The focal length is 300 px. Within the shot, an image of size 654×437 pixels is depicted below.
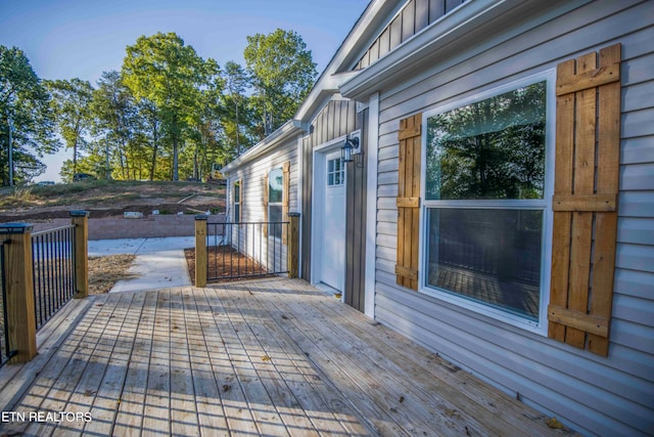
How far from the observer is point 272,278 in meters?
4.87

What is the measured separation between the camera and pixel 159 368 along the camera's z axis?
213cm

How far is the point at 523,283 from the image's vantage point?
181cm

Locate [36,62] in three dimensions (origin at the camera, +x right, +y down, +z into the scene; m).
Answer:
(-21.28, -11.37, 21.80)

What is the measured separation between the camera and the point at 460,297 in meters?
2.19

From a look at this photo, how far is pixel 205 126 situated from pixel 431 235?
23.4 metres

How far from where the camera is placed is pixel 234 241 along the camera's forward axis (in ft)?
31.3

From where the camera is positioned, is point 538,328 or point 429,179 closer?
point 538,328

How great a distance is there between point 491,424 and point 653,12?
2.10 metres

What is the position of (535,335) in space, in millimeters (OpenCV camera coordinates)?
(1202, 670, 1713)

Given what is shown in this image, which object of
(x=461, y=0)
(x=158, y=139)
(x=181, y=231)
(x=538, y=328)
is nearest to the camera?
(x=538, y=328)

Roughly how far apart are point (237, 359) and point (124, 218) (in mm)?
11423

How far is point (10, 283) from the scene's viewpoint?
7.00 feet

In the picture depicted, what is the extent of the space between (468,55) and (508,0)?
0.46 meters

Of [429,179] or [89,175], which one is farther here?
[89,175]

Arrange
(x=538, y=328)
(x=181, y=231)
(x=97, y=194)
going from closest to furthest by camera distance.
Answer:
1. (x=538, y=328)
2. (x=181, y=231)
3. (x=97, y=194)

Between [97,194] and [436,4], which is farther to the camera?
[97,194]

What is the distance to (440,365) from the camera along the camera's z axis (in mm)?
2215

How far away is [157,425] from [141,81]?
23239 mm

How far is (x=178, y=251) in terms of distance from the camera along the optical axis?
8.25 m

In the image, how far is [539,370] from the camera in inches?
67.1

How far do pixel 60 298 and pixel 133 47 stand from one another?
21873mm

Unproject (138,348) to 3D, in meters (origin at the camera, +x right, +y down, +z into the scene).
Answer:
(-1.55, 1.07, 2.45)
